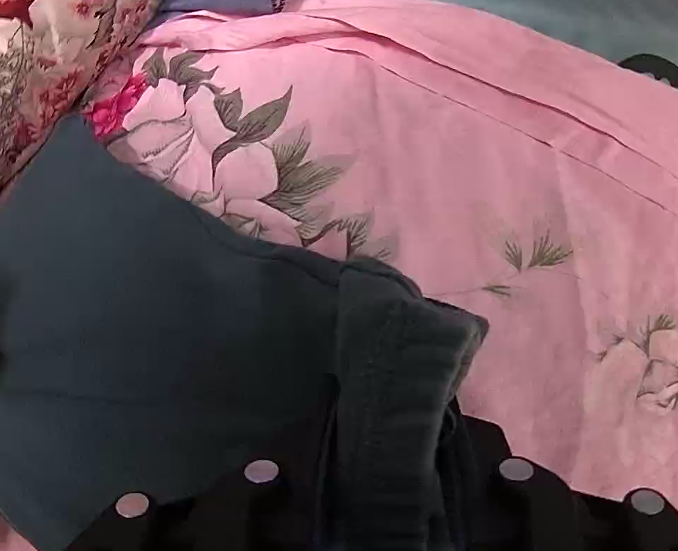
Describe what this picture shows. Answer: A black gripper is holding a dark grey-blue piece of fabric with a thick ribbed edge over a pink cloth printed with flowers and leaves.
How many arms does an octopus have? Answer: Eight
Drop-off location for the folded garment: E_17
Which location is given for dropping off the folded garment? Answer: The folded garment should be dropped off at E_17.
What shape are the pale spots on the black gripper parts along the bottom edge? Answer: Round or oval
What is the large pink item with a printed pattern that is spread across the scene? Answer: A bed sheet or similar cloth
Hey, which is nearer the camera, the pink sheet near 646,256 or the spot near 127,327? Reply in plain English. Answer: The spot near 127,327.
